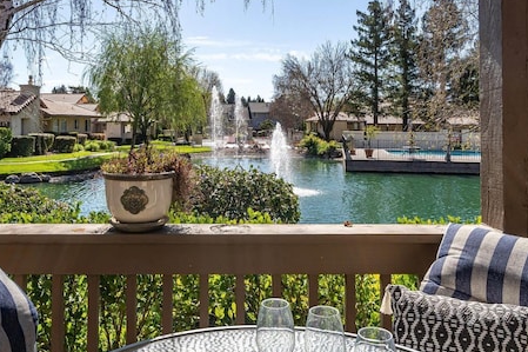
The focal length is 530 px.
Operator: With the gripper opened to 2 feet, will the white urn planter near [139, 200] fit between the fingers?
Robot: yes
Operator: Find the distance between the white urn planter near [139, 200] and the camera. Give it in feet. Just the number.
Robot: 8.0
